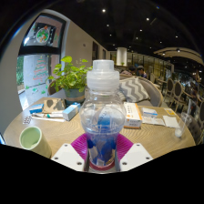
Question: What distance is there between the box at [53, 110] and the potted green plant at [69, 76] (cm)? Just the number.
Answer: 21.2

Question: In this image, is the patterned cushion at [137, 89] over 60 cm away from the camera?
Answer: yes

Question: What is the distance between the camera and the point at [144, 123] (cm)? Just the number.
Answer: 34.8

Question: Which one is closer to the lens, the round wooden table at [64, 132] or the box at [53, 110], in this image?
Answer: round wooden table

